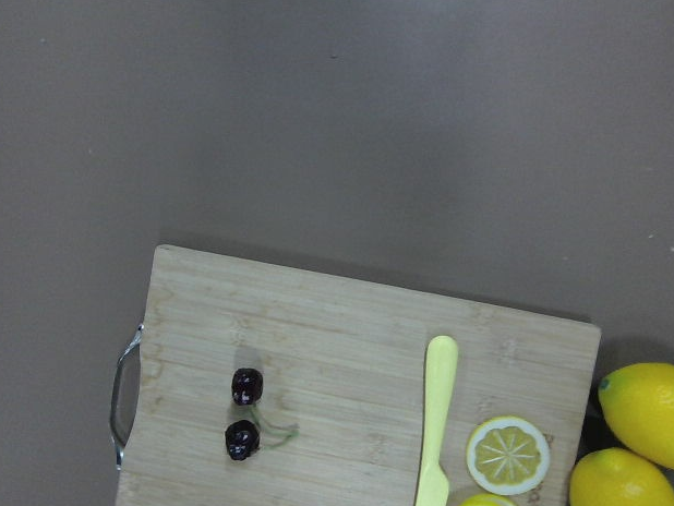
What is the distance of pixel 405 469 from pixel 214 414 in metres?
0.149

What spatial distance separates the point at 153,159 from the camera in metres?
0.391

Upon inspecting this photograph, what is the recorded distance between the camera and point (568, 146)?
0.377 metres

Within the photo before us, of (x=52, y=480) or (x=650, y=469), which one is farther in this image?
(x=52, y=480)

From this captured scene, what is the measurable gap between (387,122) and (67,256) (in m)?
0.272

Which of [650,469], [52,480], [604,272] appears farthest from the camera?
[52,480]

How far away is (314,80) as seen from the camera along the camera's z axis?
38.4 centimetres

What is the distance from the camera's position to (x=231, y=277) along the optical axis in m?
0.379

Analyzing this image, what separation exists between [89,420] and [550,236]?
38.7 centimetres

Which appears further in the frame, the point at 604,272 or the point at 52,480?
the point at 52,480

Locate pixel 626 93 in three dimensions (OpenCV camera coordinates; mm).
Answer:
(215, -119, 374)

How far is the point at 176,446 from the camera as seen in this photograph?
1.259 ft

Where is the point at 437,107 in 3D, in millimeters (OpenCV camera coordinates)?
(76, -110, 380)

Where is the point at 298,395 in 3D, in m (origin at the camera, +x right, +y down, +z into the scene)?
(-0.029, 0.107, 0.380)

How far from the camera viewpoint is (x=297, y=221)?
38.8 centimetres

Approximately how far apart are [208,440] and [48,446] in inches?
5.38

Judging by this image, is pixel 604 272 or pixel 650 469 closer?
pixel 650 469

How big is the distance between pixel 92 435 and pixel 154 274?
0.143m

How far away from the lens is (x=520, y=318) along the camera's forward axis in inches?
14.47

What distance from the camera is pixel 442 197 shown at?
0.383m

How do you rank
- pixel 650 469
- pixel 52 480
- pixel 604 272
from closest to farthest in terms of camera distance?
pixel 650 469 < pixel 604 272 < pixel 52 480

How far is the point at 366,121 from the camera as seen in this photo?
383 millimetres

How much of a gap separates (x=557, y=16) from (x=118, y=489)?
498 millimetres
